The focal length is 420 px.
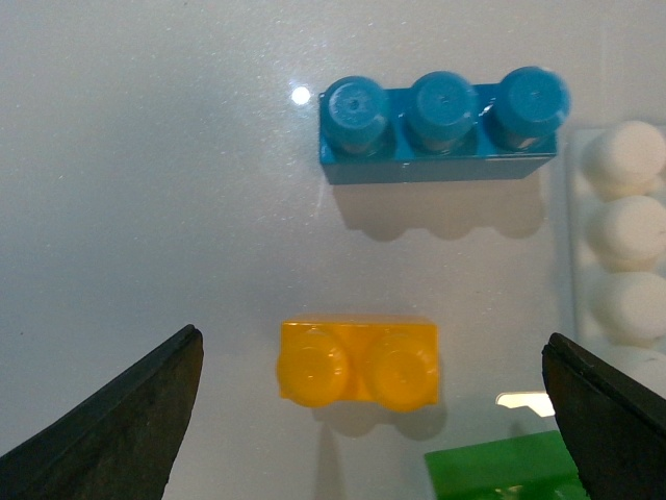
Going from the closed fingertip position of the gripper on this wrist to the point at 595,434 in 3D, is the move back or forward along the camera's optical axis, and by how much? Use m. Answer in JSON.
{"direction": "back", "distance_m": 0.019}

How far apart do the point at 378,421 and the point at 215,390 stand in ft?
0.266

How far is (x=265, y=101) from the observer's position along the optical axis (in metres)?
0.218

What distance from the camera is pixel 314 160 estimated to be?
8.35 inches

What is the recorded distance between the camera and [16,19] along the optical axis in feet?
0.785

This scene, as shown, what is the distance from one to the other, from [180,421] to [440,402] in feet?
0.454

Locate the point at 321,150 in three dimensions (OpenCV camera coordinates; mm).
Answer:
(-5, -43, 168)

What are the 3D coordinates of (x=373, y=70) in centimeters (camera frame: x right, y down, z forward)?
(2.1, -9.5, 21.2)

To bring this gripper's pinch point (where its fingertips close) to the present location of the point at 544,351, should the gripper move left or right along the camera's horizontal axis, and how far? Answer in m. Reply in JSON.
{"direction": "right", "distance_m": 0.043}

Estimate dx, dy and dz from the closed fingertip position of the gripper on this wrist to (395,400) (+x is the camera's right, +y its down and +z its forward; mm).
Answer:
(13, 27, 38)

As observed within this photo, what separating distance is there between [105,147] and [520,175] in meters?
0.215

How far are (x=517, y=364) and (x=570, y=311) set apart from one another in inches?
1.38

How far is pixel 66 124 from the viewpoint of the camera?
0.229 m

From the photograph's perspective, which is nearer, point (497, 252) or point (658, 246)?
point (658, 246)

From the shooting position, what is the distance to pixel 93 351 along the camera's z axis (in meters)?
0.214

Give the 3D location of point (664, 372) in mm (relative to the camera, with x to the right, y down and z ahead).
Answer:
(126, 44, 157)

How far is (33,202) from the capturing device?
22.6cm

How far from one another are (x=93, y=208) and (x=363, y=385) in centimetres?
17.3

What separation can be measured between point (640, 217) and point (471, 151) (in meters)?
0.076

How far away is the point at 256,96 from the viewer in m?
0.219

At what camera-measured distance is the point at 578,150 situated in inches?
7.53

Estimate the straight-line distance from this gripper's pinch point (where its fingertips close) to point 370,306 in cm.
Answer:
10.0

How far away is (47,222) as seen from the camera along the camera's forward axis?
22.4 cm

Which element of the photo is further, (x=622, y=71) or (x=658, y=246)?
(x=622, y=71)
